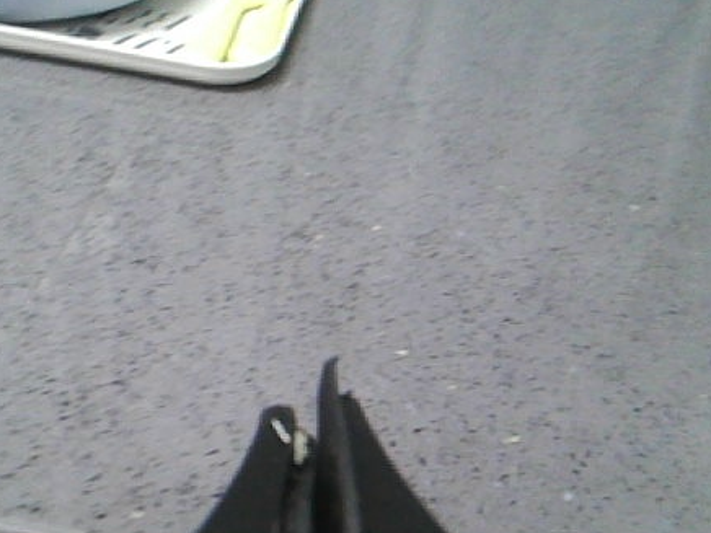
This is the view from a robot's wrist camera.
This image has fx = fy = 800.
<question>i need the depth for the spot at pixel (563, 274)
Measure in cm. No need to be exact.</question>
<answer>Depth: 32 centimetres.</answer>
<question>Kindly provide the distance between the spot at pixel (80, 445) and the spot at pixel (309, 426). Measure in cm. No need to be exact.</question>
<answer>It's about 14 centimetres.</answer>
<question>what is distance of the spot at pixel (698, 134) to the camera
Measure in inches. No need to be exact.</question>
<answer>It's 17 inches away.</answer>
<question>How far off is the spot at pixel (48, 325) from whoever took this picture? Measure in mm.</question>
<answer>259 millimetres or so.</answer>
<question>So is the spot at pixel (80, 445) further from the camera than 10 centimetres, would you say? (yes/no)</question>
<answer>Yes</answer>
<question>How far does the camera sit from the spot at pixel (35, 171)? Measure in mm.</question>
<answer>The depth is 326 millimetres.</answer>
